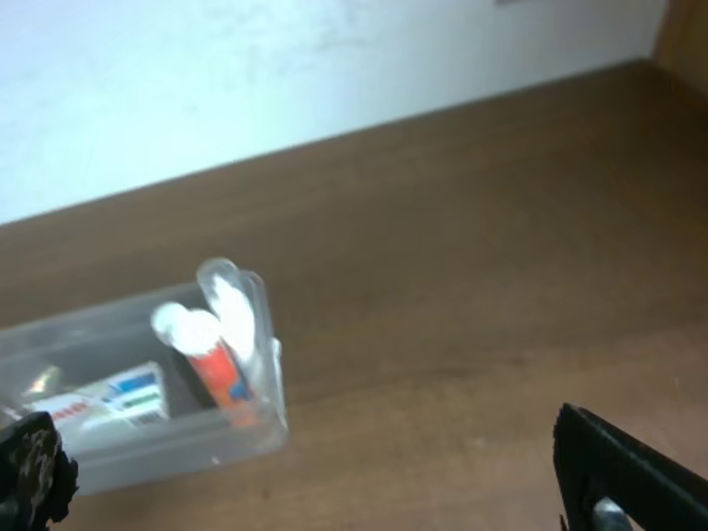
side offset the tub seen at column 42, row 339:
23.0 cm to the left
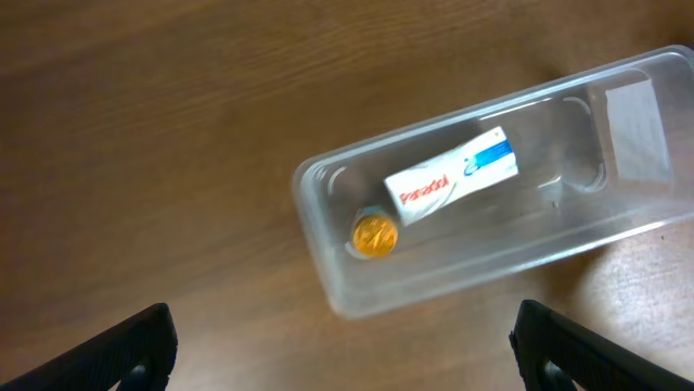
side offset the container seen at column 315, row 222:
3.5 cm to the left
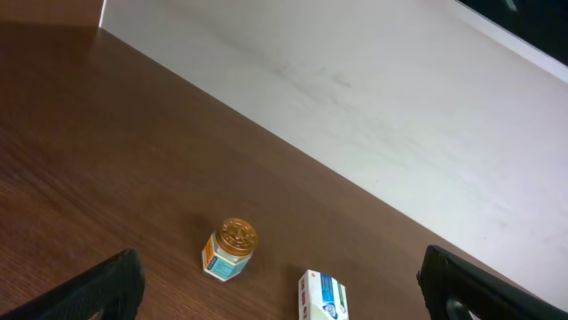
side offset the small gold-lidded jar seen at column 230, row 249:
5.1 cm to the left
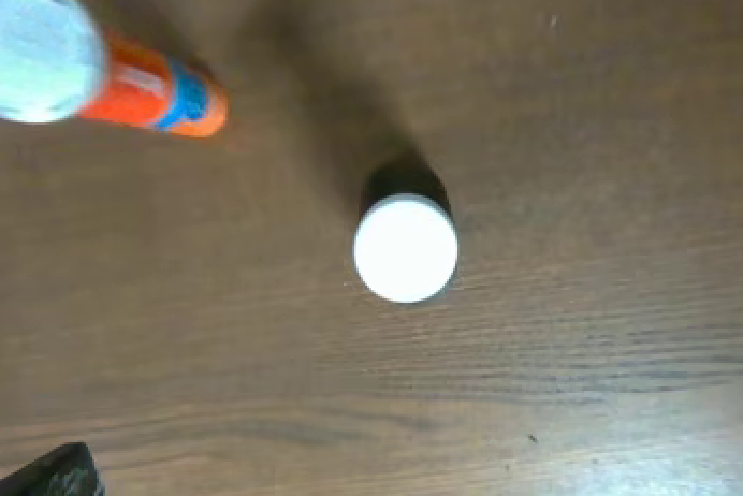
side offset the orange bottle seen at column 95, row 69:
8.0 cm to the left
